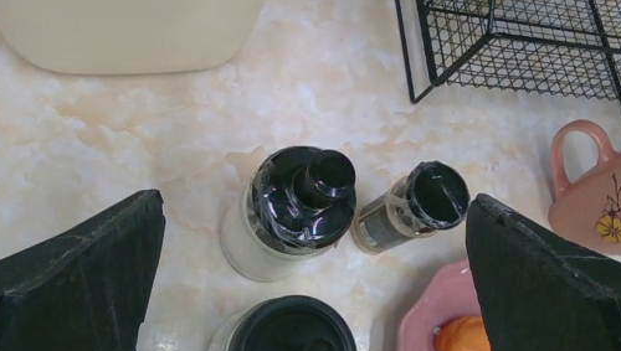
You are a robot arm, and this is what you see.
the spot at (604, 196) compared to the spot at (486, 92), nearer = the spot at (604, 196)
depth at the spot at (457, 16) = 50.6 cm
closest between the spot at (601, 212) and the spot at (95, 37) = the spot at (95, 37)
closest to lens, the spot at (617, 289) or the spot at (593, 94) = the spot at (617, 289)
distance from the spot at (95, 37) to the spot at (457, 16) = 33.5 cm
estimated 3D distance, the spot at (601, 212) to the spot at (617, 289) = 36.3 cm
